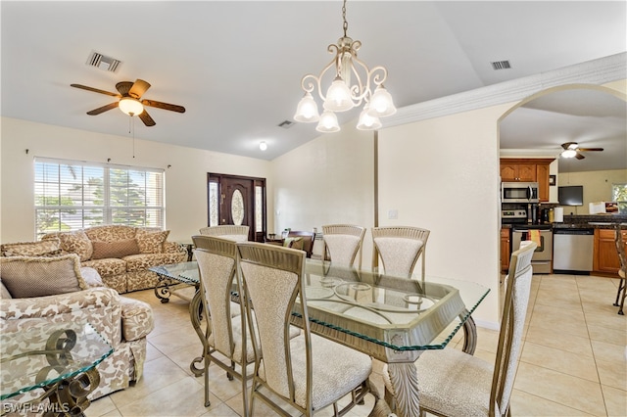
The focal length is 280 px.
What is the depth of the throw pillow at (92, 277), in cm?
343.8
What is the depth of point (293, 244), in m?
4.416
